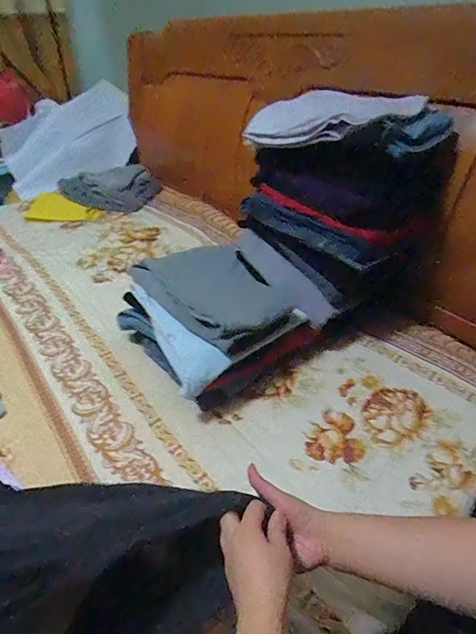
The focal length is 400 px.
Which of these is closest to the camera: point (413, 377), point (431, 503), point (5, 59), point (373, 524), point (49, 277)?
point (373, 524)

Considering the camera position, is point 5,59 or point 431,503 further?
point 5,59

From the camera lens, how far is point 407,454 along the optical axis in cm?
67.4

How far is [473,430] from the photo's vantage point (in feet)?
2.309

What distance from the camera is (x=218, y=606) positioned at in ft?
1.602

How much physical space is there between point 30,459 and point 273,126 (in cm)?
81.2

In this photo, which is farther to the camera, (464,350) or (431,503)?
(464,350)

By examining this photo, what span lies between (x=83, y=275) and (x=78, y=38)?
1.698m

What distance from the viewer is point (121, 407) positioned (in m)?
0.768

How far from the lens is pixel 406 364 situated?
83.5 cm

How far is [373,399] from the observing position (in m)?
0.759

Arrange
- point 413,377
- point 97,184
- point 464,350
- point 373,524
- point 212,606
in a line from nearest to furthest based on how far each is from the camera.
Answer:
point 373,524, point 212,606, point 413,377, point 464,350, point 97,184

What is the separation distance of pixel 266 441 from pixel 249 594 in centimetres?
33.3

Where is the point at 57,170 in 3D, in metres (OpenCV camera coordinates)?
(-0.790, -0.639, 1.745)

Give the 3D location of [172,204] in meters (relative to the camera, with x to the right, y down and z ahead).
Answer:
(-0.246, -0.419, 1.491)

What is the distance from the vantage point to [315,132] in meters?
0.760

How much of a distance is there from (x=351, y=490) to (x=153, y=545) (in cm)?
31.2

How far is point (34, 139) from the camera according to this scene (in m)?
1.805

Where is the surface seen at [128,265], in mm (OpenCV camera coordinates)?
(-319, -150, 1166)

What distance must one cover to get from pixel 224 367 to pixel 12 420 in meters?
0.423

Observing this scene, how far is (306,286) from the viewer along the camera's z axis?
868 millimetres

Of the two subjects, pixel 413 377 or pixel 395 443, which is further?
pixel 413 377

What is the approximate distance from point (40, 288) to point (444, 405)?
101.2 centimetres
